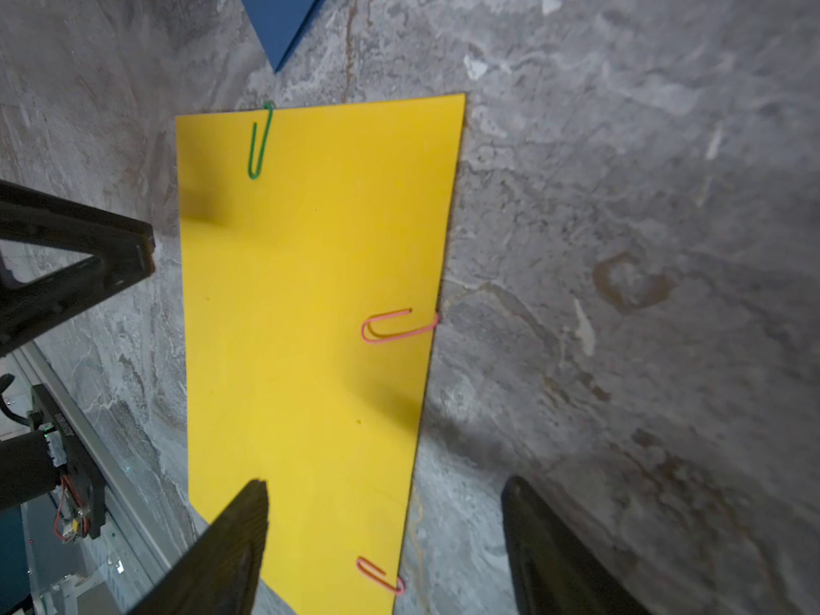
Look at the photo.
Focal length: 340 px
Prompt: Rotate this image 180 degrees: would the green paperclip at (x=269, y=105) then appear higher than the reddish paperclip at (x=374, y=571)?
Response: No.

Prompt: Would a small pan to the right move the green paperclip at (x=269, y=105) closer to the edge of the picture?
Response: Yes.

